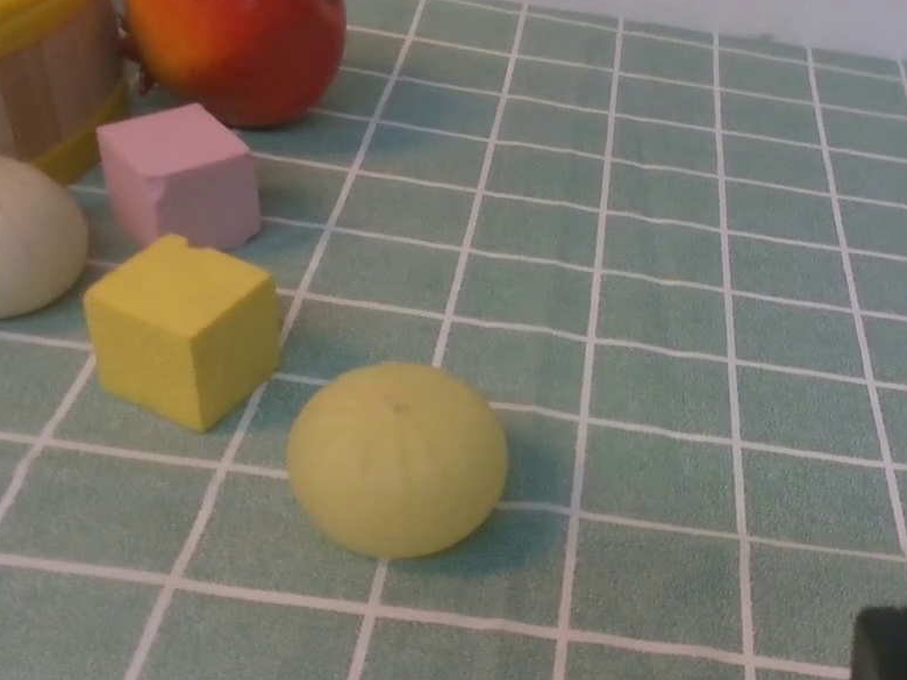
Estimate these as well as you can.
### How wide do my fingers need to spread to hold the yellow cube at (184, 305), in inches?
About 2 inches

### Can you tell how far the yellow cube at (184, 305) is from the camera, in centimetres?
About 28 centimetres

